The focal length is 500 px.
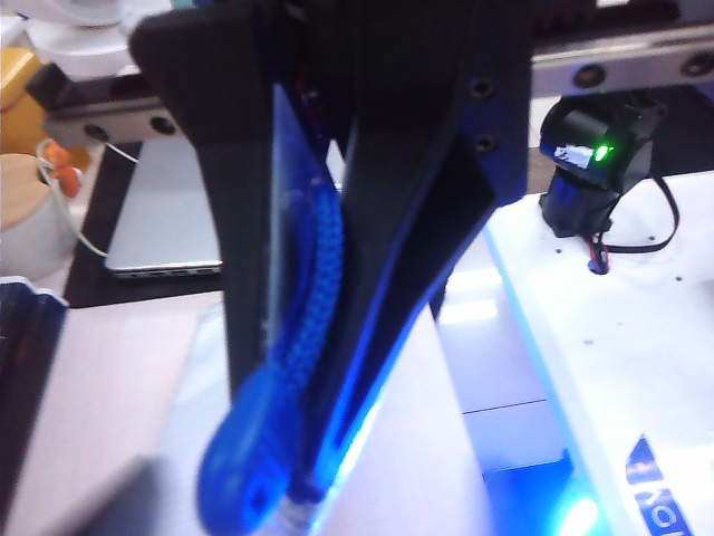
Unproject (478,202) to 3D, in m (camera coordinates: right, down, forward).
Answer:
(0.026, -0.016, 0.120)

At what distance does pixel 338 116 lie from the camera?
121mm

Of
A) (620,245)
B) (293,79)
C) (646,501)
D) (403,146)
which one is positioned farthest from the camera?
(620,245)

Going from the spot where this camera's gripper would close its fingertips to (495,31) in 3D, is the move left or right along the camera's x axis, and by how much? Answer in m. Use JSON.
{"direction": "right", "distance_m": 0.033}

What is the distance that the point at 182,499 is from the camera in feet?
1.135

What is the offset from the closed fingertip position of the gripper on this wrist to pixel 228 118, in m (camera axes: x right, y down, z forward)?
(-0.017, -0.067, 0.003)

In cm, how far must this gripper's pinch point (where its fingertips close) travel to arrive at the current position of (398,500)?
27.9

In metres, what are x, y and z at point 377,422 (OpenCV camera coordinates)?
(0.008, 0.115, 0.380)

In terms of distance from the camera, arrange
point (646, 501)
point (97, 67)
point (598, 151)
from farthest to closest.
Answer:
point (97, 67), point (598, 151), point (646, 501)

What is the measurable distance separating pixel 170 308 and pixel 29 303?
0.106 metres

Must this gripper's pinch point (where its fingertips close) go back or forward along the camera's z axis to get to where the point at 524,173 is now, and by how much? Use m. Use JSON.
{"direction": "forward", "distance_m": 0.027}

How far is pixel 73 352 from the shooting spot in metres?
0.421

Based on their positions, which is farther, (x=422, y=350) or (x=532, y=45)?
(x=422, y=350)

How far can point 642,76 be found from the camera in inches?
4.10

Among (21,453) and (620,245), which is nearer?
(21,453)

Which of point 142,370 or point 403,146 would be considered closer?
point 403,146

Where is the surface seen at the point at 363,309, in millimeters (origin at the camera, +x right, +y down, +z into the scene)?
(-1, 6, 79)

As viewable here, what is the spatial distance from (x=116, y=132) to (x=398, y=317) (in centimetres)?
9.5

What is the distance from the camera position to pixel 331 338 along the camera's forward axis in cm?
7.8

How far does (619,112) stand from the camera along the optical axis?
0.392 m

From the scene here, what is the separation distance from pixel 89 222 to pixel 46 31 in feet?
0.792

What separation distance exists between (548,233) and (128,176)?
1.467 feet

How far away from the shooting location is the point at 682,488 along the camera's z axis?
34.9 cm

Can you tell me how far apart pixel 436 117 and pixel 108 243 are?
48.2 centimetres

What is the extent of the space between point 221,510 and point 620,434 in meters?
0.386

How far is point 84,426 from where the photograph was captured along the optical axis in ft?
1.248

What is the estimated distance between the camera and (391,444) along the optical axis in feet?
1.212
